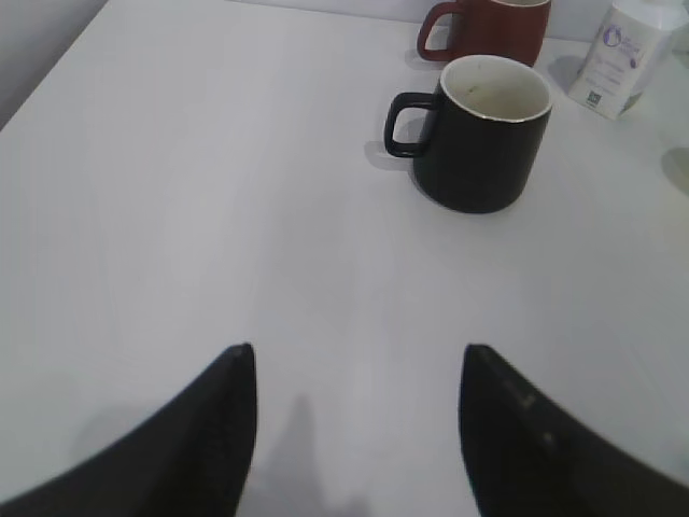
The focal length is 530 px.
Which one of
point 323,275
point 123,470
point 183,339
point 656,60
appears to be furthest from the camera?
point 656,60

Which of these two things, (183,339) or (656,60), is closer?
(183,339)

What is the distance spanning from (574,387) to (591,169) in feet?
0.706

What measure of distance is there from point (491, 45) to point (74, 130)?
372 millimetres

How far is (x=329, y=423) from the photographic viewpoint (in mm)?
291

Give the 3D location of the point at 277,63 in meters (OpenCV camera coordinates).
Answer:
(-0.068, -0.175, 0.529)

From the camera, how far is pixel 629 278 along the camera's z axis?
1.236ft

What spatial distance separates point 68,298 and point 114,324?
0.120 ft

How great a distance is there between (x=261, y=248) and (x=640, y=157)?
34.5cm

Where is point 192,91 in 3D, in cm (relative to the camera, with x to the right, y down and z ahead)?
(-14.0, -13.5, 48.6)

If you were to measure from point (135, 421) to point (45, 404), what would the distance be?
49mm

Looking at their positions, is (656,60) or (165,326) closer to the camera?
(165,326)

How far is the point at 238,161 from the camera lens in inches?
16.86

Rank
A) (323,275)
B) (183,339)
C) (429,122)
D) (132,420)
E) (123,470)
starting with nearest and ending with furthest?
(123,470) < (132,420) < (183,339) < (323,275) < (429,122)

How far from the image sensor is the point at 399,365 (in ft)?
1.042

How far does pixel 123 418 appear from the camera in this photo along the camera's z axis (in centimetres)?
28.5

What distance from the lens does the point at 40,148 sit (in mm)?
419

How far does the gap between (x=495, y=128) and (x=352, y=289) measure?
14.3 cm

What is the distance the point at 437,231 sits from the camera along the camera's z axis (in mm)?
394

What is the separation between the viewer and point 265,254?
366mm

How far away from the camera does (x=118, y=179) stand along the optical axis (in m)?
0.402

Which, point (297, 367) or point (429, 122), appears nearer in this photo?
point (297, 367)

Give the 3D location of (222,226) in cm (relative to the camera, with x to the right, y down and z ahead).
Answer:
(-8.8, -0.9, 38.0)
